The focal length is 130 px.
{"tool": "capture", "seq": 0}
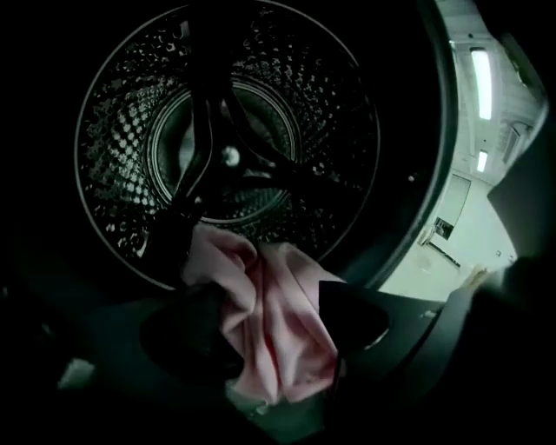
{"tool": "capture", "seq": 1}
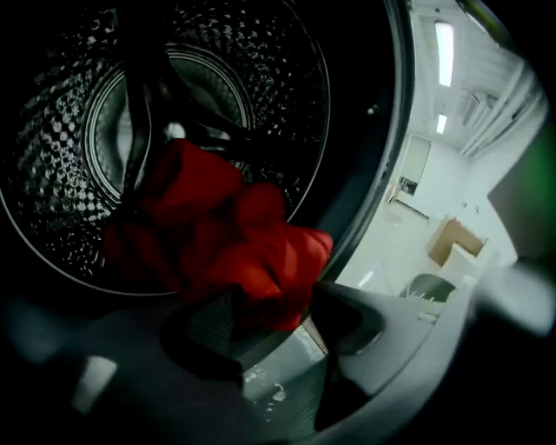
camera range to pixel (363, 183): 5.6in
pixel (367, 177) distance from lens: 5.4in
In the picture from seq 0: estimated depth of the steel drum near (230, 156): 16.3in
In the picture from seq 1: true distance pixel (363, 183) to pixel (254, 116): 16.8in
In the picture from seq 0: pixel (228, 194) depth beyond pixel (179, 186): 4.2in
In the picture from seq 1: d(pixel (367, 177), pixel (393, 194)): 179.7in
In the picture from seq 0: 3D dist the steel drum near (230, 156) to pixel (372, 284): 19.9in
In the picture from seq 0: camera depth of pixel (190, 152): 12.5in
